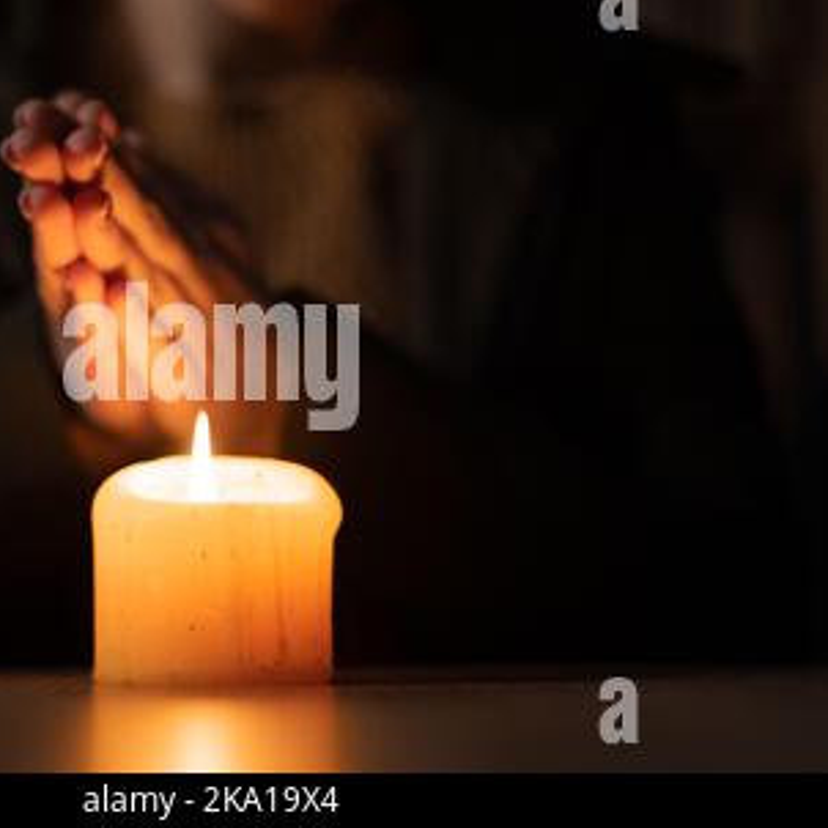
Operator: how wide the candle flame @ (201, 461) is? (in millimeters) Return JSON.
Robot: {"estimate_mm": 6}
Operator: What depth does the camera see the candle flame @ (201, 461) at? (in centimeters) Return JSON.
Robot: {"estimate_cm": 87.8}
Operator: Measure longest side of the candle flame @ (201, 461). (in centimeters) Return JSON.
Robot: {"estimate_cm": 2.6}
